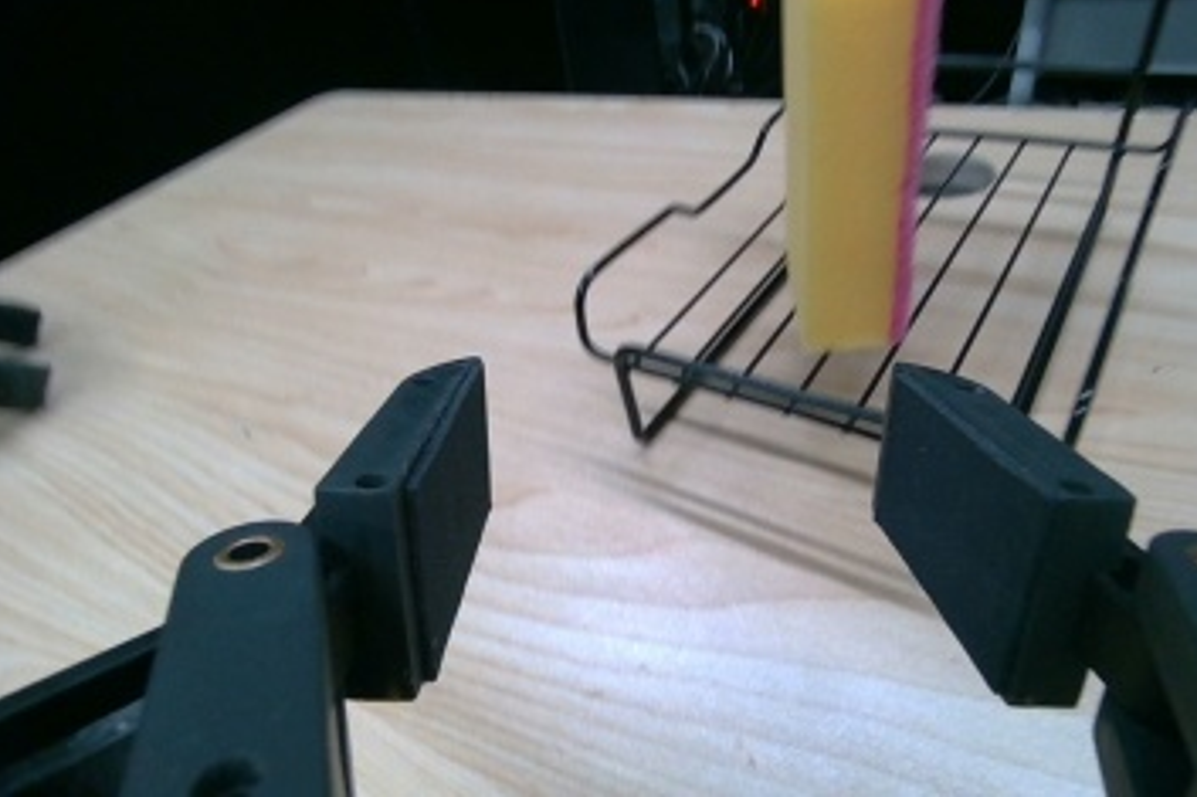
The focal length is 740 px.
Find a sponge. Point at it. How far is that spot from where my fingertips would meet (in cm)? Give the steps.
Where the fingertips would meet: pixel (680, 432), depth ≈ 11.2 cm
Sponge: pixel (859, 25), depth ≈ 16.2 cm
Forward = object depth - fingertip depth = 16.2 - 11.2 = 5.0 cm
Right of the fingertips ≈ 4.4 cm
Down from the fingertips ≈ -8.7 cm
Distance = sqrt(forward^2 + right^2 + down^2) = sqrt(5.0^2 + 4.4^2 + (-8.7)^2) = 11.0 cm
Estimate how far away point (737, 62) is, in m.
1.739
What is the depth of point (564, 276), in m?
0.351
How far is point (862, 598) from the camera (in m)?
0.196
